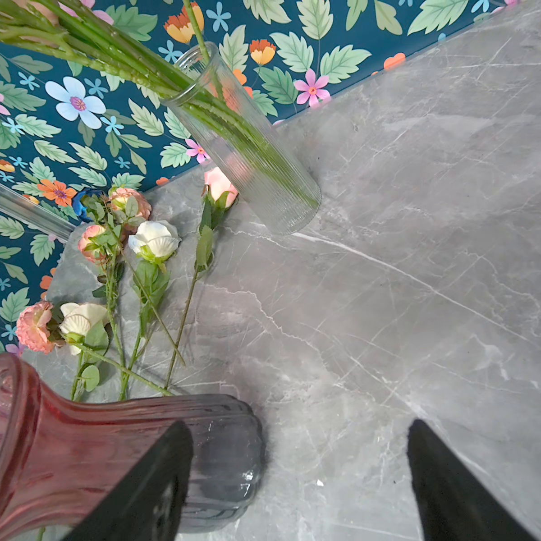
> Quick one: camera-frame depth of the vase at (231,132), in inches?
11.7 inches
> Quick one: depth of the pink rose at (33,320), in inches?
19.7 inches
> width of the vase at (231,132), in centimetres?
7.0 centimetres
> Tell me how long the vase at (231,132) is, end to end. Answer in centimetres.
21.2 centimetres
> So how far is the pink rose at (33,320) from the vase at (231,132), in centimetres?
46.9 centimetres
